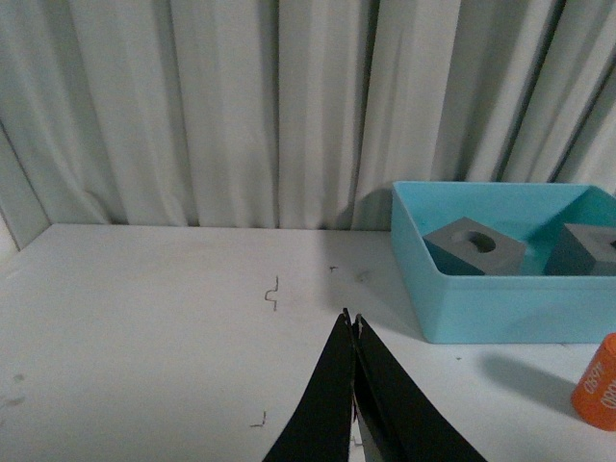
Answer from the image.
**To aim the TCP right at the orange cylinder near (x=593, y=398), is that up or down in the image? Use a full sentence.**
Seen from the hand camera, aiming at the orange cylinder near (x=593, y=398) calls for a shift down.

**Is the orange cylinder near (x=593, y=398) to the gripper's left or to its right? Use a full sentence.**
In the photo, the orange cylinder near (x=593, y=398) is found to the right of the gripper.

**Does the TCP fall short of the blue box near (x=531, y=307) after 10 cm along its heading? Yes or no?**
yes

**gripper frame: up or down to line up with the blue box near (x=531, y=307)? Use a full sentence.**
To aim directly at the blue box near (x=531, y=307), the end effector must shift, in its own frame, down.

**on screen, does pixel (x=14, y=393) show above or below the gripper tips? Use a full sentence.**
Pixel (x=14, y=393) appears below the gripper tips in the picture.

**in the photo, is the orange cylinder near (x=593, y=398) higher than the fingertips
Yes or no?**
No.

